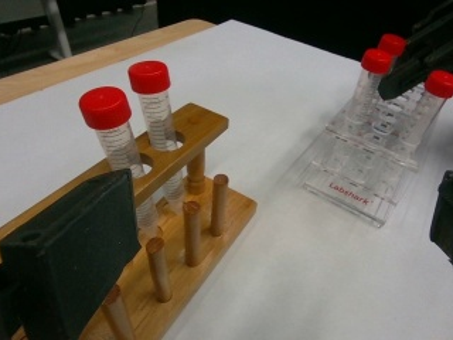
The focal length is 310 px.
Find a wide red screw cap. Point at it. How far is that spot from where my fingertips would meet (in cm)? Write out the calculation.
Where the fingertips would meet: at (280, 191), depth ≈ 11.4 cm
Wide red screw cap: at (443, 82), depth ≈ 21.1 cm
Forward = object depth - fingertip depth = 21.1 - 11.4 = 9.7 cm
Right of the fingertips ≈ 12.1 cm
Down from the fingertips ≈ -6.8 cm
Total distance = sqrt(forward^2 + right^2 + down^2) = sqrt(9.7^2 + 12.1^2 + (-6.8)^2) = 16.9 cm
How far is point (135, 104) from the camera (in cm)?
37.0
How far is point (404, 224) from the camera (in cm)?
27.9
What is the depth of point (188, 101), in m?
0.390
